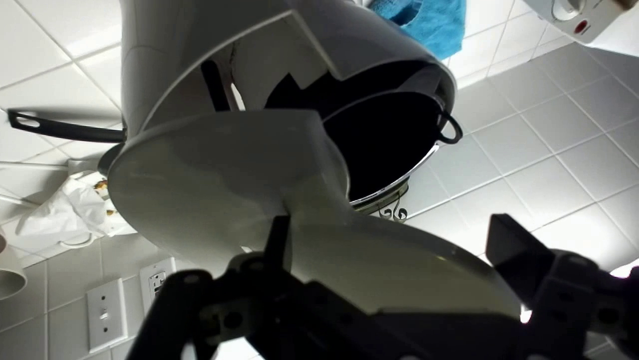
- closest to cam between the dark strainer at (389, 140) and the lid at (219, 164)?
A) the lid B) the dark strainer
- A)
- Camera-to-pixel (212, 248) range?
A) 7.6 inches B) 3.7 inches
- A)
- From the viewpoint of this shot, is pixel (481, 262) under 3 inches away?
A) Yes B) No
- B)
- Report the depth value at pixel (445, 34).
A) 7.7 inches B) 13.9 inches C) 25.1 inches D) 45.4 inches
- C)
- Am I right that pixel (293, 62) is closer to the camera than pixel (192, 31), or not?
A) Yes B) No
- B)
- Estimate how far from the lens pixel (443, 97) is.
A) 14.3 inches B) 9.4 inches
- B)
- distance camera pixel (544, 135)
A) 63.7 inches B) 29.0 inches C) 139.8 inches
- B)
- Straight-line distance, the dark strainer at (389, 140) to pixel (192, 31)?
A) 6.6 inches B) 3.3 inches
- A)
